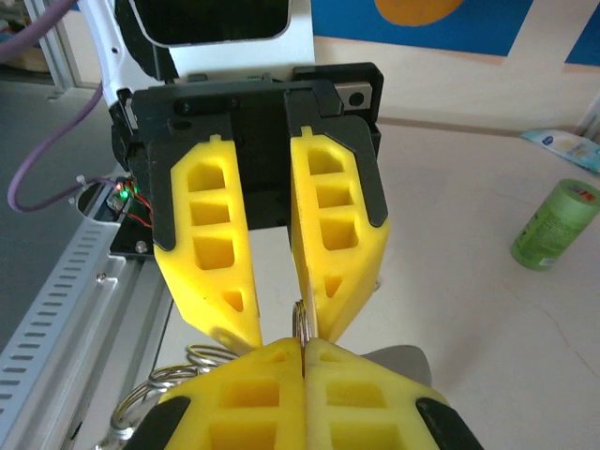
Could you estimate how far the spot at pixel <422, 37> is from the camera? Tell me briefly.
Looks like 62.5 centimetres.
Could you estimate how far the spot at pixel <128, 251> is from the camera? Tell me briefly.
Looks like 39.8 centimetres.
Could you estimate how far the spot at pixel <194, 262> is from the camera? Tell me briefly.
Looks like 9.9 centimetres.
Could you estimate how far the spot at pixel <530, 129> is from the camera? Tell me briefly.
Looks like 75.1 centimetres.
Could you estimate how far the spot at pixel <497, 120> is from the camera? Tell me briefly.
Looks like 73.9 centimetres.
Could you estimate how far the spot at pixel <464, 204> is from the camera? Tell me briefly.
Looks like 53.3 centimetres.
